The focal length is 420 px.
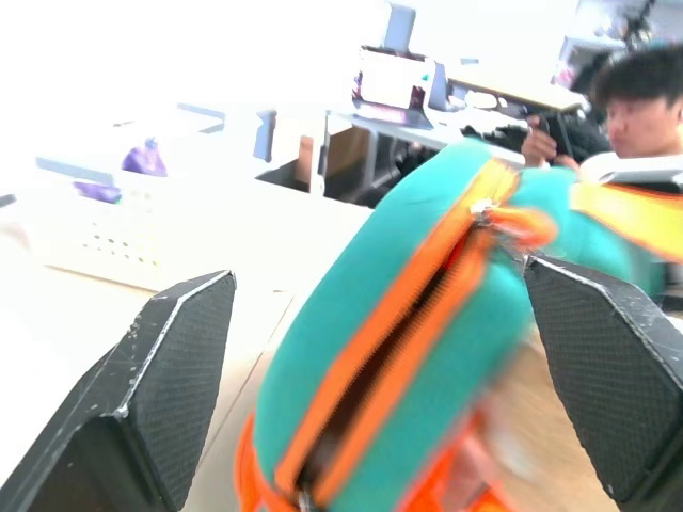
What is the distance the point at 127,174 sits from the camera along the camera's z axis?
0.371m

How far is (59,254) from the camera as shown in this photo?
17.98 inches

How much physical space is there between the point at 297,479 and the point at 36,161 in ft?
1.257

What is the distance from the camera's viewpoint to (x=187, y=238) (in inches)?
16.28

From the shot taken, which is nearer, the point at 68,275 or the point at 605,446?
the point at 605,446

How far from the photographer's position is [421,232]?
134 millimetres

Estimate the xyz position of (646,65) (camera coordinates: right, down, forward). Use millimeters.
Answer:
(631, -400, 860)

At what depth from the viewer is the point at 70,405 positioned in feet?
0.186

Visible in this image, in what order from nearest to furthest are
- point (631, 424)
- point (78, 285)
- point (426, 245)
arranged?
point (631, 424) < point (426, 245) < point (78, 285)

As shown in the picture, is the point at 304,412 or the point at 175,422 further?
the point at 304,412

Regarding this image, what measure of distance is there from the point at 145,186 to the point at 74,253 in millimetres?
146

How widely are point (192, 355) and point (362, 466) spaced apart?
0.091m

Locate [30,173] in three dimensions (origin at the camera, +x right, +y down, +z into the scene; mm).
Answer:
(-294, -80, 392)

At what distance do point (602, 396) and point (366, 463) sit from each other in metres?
0.091

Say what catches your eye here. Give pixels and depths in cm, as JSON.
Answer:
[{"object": "person", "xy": [641, 95], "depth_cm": 86.6}]

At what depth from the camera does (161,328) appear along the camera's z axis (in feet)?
0.218

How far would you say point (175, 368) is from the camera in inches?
2.68

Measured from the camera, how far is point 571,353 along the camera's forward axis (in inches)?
3.20
